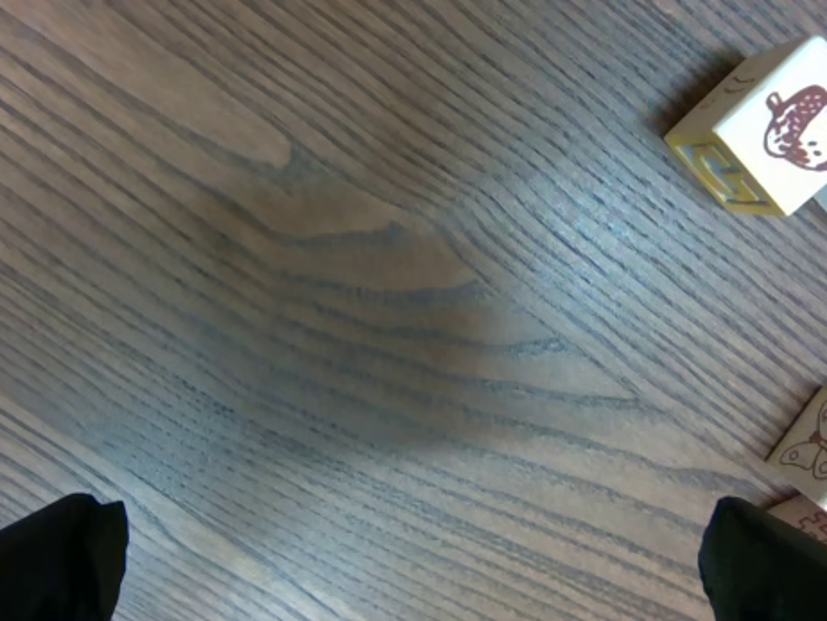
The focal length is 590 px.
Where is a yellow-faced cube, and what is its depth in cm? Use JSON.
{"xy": [790, 117], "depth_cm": 13.8}
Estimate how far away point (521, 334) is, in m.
0.183
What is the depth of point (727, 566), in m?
0.087
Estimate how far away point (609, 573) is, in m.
0.202
